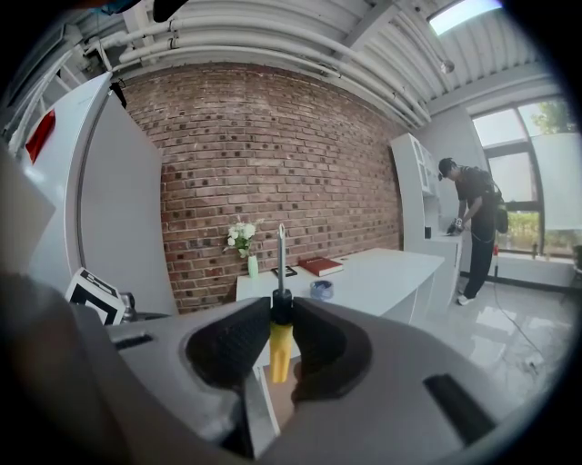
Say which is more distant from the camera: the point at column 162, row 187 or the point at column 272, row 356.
The point at column 162, row 187, it's more distant.

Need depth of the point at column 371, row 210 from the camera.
I'd estimate 1125 mm.

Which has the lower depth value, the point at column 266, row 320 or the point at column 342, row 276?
The point at column 266, row 320 is closer to the camera.

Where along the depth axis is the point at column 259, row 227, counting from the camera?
The point at column 259, row 227 sits about 815 mm away.

